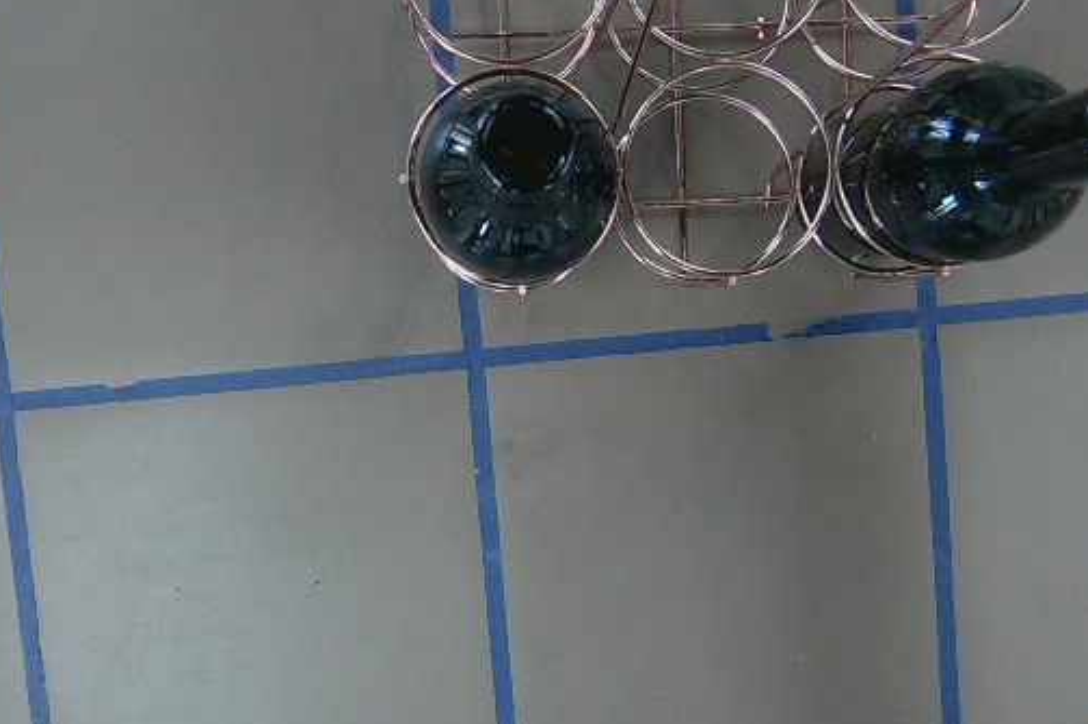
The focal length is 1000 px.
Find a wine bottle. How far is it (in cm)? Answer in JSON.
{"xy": [974, 165], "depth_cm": 34.1}
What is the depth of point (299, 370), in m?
0.519
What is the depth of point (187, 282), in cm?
51.5
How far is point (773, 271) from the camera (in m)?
0.522
